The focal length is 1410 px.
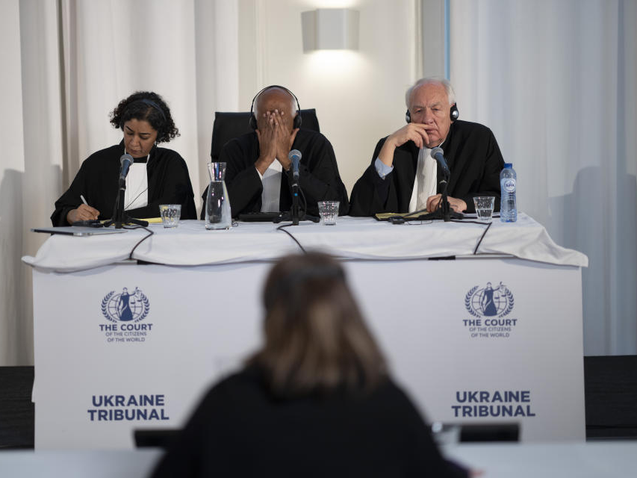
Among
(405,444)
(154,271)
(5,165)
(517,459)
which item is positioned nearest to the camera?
(405,444)

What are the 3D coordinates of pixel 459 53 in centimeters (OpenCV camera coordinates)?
(89, -116, 884)

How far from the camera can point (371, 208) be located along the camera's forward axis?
6823mm

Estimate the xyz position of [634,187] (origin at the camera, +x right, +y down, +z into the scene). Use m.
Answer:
(1.98, -0.32, 8.85)

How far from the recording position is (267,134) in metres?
6.76

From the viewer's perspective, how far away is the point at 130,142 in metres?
7.19

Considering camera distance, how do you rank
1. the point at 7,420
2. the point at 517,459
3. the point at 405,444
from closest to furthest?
the point at 405,444
the point at 517,459
the point at 7,420

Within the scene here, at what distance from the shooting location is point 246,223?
605 cm

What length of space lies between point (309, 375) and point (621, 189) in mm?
7368

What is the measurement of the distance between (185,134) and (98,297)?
400cm

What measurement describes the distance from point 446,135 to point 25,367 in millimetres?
3236

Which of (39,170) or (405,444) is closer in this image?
(405,444)

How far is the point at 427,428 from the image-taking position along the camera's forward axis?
1.94 meters

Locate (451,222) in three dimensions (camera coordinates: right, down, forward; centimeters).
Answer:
(52, -6, 552)

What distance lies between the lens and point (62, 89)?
8979mm

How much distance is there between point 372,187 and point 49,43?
272 cm

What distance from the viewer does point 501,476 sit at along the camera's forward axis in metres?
2.20

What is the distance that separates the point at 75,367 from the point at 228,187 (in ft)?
5.89

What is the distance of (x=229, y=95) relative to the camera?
892cm

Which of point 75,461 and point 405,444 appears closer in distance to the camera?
point 405,444

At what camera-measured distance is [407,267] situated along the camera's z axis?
16.9 feet

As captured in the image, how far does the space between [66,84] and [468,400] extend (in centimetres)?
457
